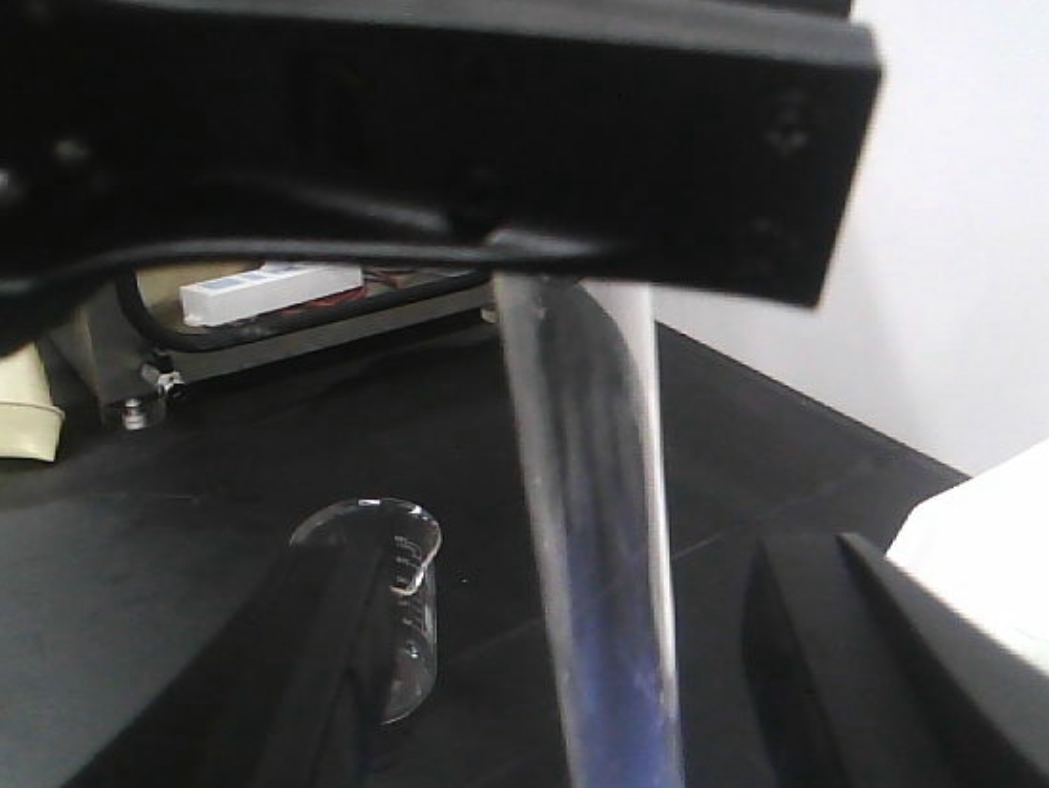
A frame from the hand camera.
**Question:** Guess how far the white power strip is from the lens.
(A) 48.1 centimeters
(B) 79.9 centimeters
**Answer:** B

